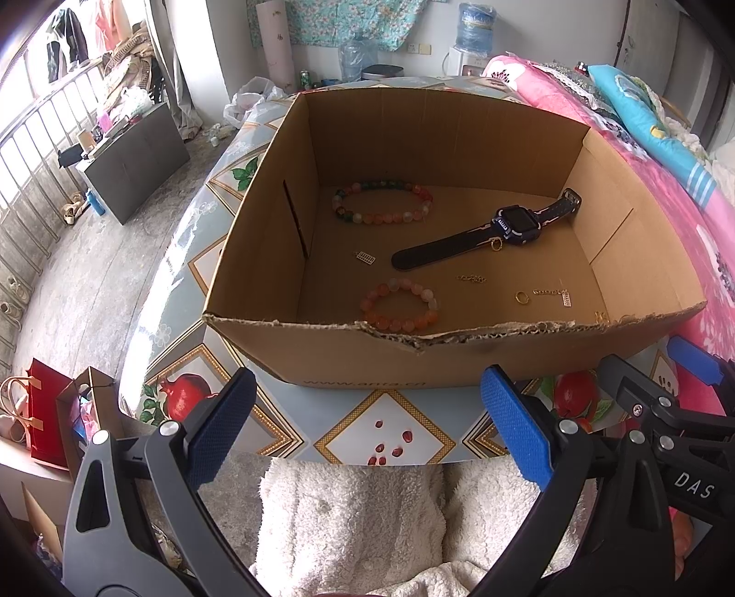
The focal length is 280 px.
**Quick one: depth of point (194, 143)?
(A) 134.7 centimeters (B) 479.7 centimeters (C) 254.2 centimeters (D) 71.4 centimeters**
A

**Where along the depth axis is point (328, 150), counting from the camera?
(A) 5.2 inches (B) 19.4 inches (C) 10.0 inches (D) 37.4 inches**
C

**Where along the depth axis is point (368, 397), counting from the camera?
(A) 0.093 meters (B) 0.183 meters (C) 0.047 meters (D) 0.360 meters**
B

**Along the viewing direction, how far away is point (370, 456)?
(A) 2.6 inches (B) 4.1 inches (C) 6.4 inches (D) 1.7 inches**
C

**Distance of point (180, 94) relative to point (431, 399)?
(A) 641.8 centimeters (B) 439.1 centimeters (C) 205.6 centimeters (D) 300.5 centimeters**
C

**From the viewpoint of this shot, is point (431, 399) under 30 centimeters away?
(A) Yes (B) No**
A

